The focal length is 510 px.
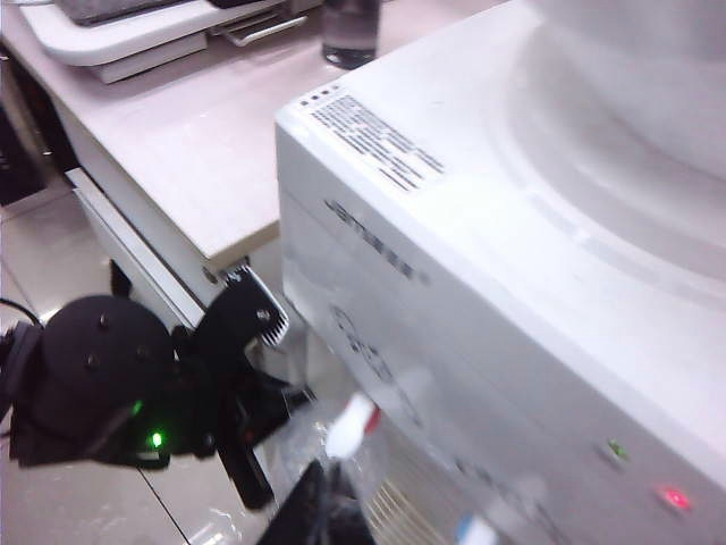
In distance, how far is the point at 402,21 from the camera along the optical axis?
0.718m

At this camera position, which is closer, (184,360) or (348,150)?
(348,150)

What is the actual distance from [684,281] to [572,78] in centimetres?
9.9

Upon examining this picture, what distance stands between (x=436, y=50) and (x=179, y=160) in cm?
32.4

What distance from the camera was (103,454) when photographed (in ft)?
0.981

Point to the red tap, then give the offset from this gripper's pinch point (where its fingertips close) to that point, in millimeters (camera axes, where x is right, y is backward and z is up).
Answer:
(357,421), offset (2, -232, -59)

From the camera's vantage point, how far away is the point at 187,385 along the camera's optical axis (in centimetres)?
32.9

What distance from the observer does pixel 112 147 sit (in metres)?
0.517

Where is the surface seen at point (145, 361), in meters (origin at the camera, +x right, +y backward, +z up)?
(-0.112, -0.258, -0.045)

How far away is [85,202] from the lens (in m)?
0.762

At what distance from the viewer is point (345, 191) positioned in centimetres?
22.7

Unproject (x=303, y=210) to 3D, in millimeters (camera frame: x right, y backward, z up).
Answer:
(-34, -268, 31)

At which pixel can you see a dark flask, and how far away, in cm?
[349,27], 59.4 cm

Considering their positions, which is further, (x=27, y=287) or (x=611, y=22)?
(x=27, y=287)

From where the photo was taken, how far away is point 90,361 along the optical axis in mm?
243

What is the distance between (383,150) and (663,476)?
0.162 meters

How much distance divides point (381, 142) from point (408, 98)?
36 mm

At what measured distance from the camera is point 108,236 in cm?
77.5
